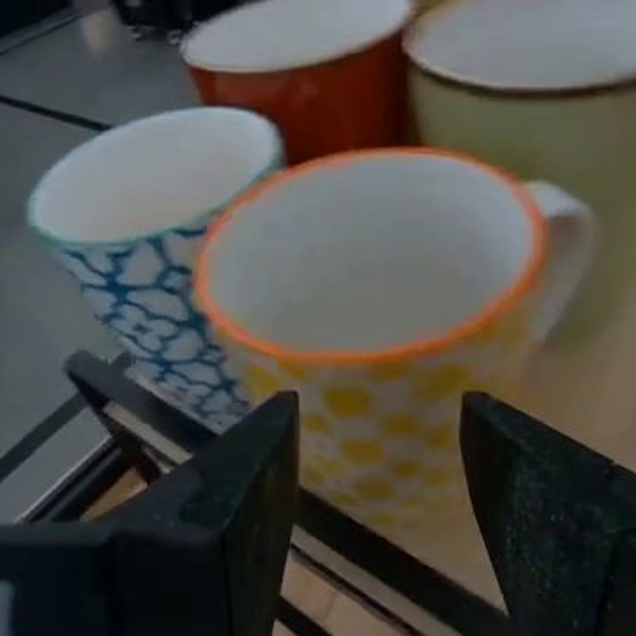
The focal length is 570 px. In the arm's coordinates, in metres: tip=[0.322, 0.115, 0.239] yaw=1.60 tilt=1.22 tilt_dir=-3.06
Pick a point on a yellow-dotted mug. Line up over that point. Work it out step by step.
Yellow-dotted mug: at (394, 264)
Going straight down, the gripper lands at: (412, 581)
Gap right in the picture ≈ 0.005 m (as if seen from straight overhead; perspective puts the point's pixel left of the landing spot)
Gap up in the picture ≈ 0.069 m
Picture right, in the arm's axes = (cos(yaw), sin(yaw)) = (cos(1.60), sin(1.60)) = (-0.029, 1.000)
Picture up, in the arm's axes = (-sin(yaw), cos(yaw)) = (-1.000, -0.029)
Move = gap right × picture right + gap up × picture up = 0.005 × (-0.029, 1.000) + 0.069 × (-1.000, -0.029) = (-0.069, 0.003) m
Goal = tip + move = (0.322, 0.115) + (-0.069, 0.003) = (0.253, 0.118) m
Distance to move = √((-0.069)² + 0.003²) = 0.069 m
Lined up before moving (within 0.02 m)? 0.069 ≥ 0.02, so no
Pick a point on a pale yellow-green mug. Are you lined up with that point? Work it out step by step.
Pale yellow-green mug: at (567, 85)
Going straight down, the gripper lands at: (412, 581)
Gap right in the picture ≈ 0.058 m
Gap up in the picture ≈ 0.089 m
Picture right, in the arm's axes = (cos(yaw), sin(yaw)) = (cos(1.60), sin(1.60)) = (-0.029, 1.000)
Picture up, in the arm's axes = (-sin(yaw), cos(yaw)) = (-1.000, -0.029)
Move = gap right × picture right + gap up × picture up = 0.058 × (-0.029, 1.000) + 0.089 × (-1.000, -0.029) = (-0.091, 0.055) m
Goal = tip + move = (0.322, 0.115) + (-0.091, 0.055) = (0.231, 0.170) m
Distance to move = √((-0.091)² + 0.055²) = 0.106 m
Lined up (within 0.02 m)? 0.106 ≥ 0.02, so no
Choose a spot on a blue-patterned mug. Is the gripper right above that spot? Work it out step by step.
Blue-patterned mug: at (131, 195)
Going straight down, the gripper lands at: (412, 581)
Gap right in the picture ≈ -0.075 m
Gap up in the picture ≈ 0.094 m
Picture right, in the arm's axes = (cos(yaw), sin(yaw)) = (cos(1.60), sin(1.60)) = (-0.029, 1.000)
Picture up, in the arm's axes = (-sin(yaw), cos(yaw)) = (-1.000, -0.029)
Move = gap right × picture right + gap up × picture up = -0.075 × (-0.029, 1.000) + 0.094 × (-1.000, -0.029) = (-0.092, -0.078) m
Goal = tip + move = (0.322, 0.115) + (-0.092, -0.078) = (0.230, 0.037) m
Distance to move = √((-0.092)² + (-0.078)²) = 0.121 m
Lined up (within 0.02 m)? 0.121 ≥ 0.02, so no
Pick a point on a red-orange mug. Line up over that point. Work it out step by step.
Red-orange mug: at (295, 60)
Going straight down, the gripper lands at: (412, 581)
Gap right in the picture ≈ -0.020 m
Gap up in the picture ≈ 0.134 m
Picture right, in the arm's axes = (cos(yaw), sin(yaw)) = (cos(1.60), sin(1.60)) = (-0.029, 1.000)
Picture up, in the arm's axes = (-sin(yaw), cos(yaw)) = (-1.000, -0.029)
Move = gap right × picture right + gap up × picture up = -0.020 × (-0.029, 1.000) + 0.134 × (-1.000, -0.029) = (-0.133, -0.024) m
Goal = tip + move = (0.322, 0.115) + (-0.133, -0.024) = (0.189, 0.091) m
Distance to move = √((-0.133)² + (-0.024)²) = 0.135 m
Lined up before moving (within 0.02 m)? 0.135 ≥ 0.02, so no
